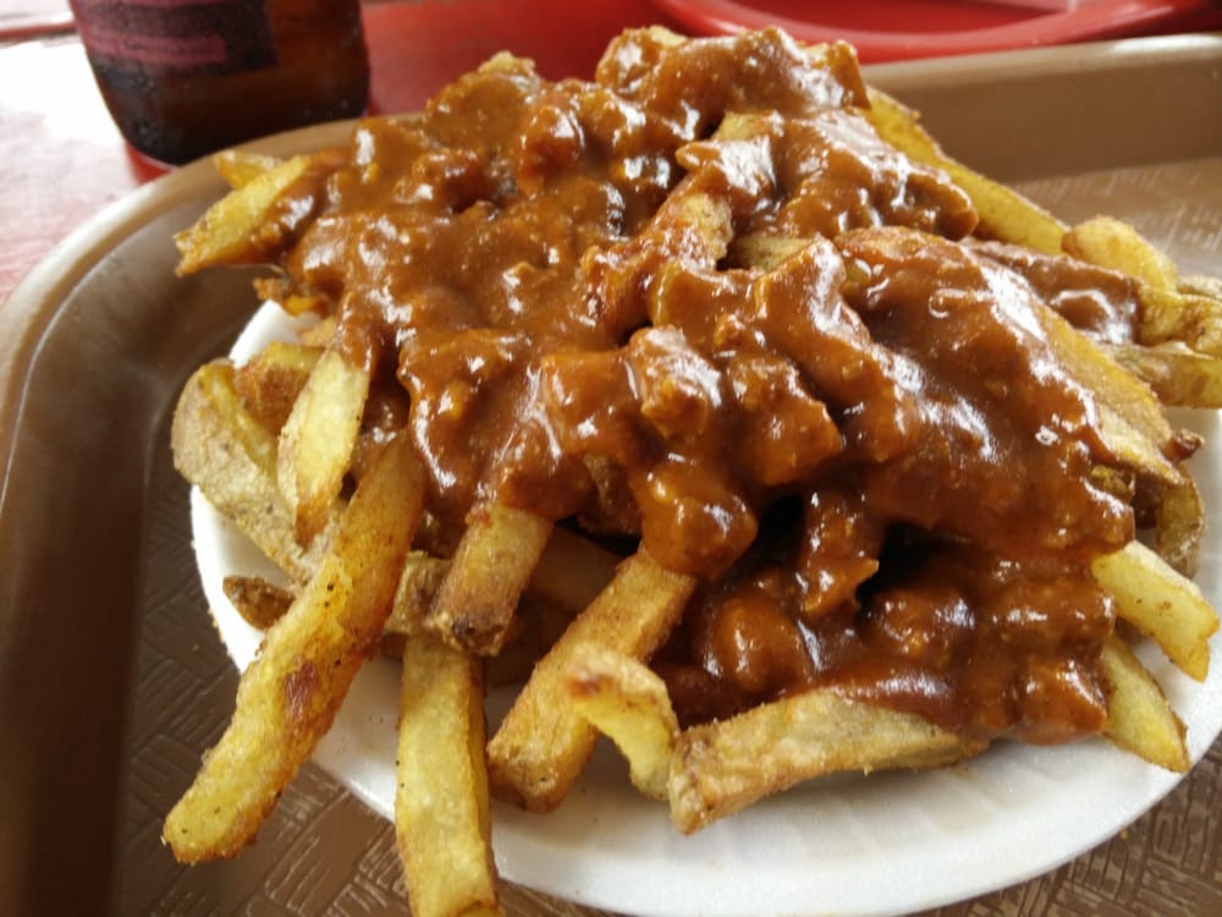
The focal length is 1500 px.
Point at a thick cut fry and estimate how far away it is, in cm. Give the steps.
Location: (303, 664)
Edge pixels: (193, 862), (417, 462)
Size in the image = √((417 - 193)² + (862 - 462)²) = 458 px
Actual size ≈ 7.0 cm
Distance = focal length · actual size / size in the image = 1500 · 7.0 / 458 = 22.9 cm
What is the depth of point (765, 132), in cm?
28.4
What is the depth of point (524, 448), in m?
0.238
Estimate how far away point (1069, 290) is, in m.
0.278
